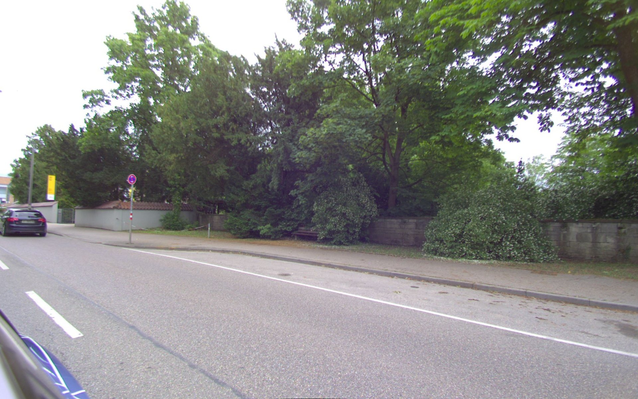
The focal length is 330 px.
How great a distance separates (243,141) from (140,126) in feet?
41.2

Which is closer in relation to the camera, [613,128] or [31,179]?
[613,128]

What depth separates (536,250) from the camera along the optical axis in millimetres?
10038

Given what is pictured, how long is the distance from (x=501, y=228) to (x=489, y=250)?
2.58 ft

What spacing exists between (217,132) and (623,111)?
1706 cm

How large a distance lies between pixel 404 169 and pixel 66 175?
79.2 feet

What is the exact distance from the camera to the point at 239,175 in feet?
59.6

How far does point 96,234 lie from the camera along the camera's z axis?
1994 cm

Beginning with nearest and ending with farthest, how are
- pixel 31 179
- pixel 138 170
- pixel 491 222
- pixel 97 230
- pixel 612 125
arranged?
1. pixel 491 222
2. pixel 612 125
3. pixel 97 230
4. pixel 138 170
5. pixel 31 179

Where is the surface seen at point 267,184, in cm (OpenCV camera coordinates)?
(-248, -72, 1786)

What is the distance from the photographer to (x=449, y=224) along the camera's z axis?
11.1 meters

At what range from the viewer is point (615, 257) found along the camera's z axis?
1045 centimetres

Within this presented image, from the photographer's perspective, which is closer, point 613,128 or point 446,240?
point 446,240

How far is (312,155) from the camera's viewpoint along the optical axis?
12807mm

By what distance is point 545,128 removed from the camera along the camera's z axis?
11.3m

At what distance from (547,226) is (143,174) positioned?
87.1ft

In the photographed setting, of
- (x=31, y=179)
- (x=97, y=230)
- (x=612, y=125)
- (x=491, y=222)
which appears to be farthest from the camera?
(x=31, y=179)

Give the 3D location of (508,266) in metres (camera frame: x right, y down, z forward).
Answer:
(5.59, 1.89, 9.53)

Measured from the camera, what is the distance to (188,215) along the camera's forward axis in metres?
26.5

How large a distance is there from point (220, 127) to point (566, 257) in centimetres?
1484

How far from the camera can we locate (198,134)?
1690cm

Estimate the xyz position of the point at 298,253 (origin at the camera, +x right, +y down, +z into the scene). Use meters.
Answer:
(-0.58, 1.96, 12.08)

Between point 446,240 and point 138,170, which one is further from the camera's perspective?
point 138,170
